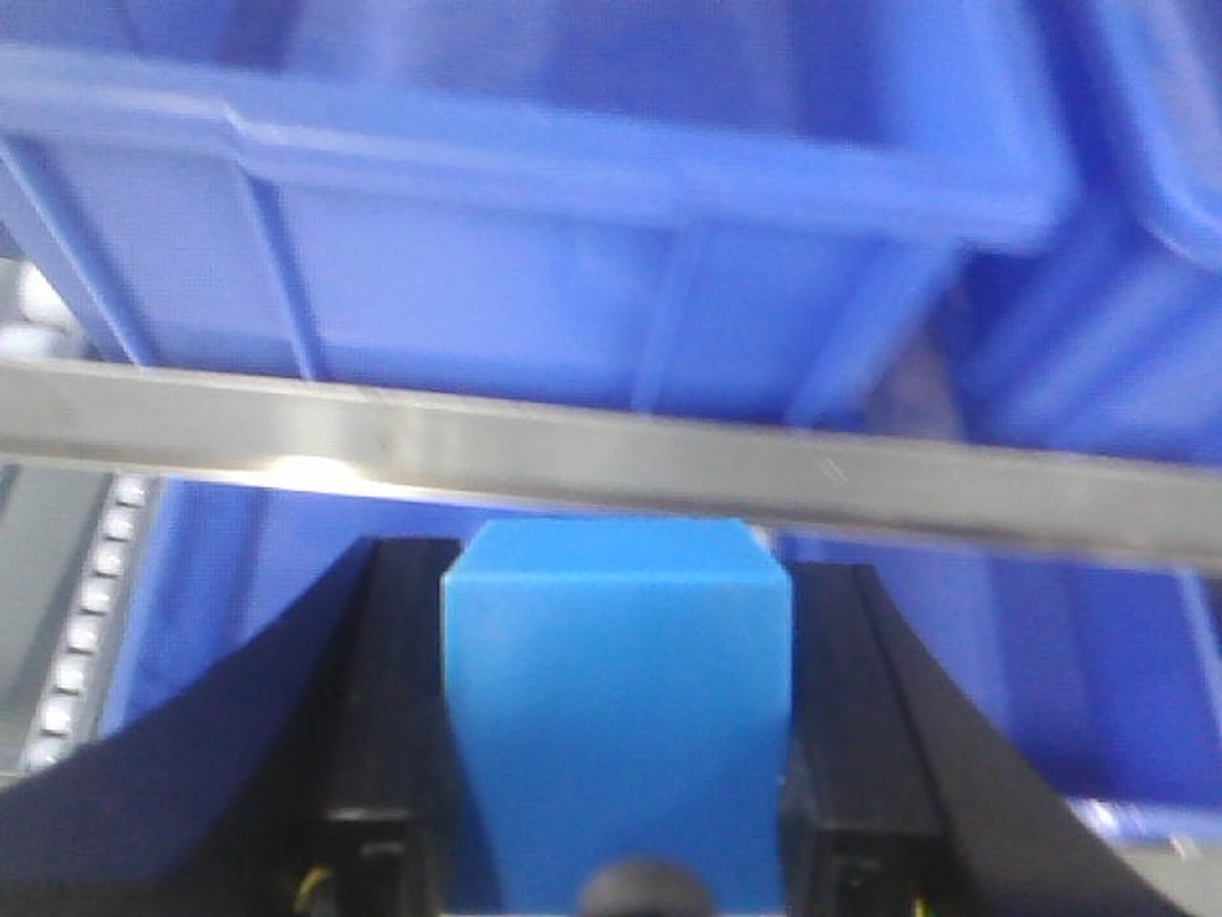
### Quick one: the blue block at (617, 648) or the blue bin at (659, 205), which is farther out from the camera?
blue bin

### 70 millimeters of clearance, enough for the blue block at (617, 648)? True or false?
true

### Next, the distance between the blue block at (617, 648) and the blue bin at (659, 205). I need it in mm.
207

